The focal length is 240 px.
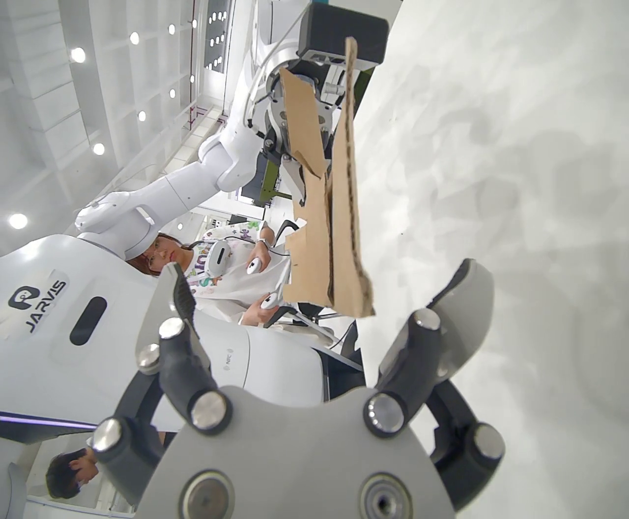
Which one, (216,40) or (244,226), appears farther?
(216,40)

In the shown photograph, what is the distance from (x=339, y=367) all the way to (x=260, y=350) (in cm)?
29.2

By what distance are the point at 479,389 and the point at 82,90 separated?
6.068 m

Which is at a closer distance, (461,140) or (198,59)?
(461,140)

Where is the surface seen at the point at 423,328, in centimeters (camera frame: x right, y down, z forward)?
(3.7, 2.7, 7.5)

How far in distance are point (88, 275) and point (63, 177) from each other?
5.347 meters

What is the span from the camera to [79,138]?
3848mm

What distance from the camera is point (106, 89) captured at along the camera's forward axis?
3.847 metres

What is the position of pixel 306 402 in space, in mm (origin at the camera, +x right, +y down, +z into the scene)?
(-9, 318, 461)

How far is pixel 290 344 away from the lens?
1.716ft

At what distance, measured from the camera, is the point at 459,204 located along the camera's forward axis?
0.780 ft

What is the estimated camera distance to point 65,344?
0.273 meters

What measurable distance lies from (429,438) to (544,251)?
20.2 cm

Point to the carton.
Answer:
[339, 221]

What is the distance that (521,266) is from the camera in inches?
6.66

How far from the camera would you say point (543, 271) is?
6.05 inches

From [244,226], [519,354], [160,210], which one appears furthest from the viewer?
[244,226]

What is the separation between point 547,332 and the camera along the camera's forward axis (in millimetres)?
143
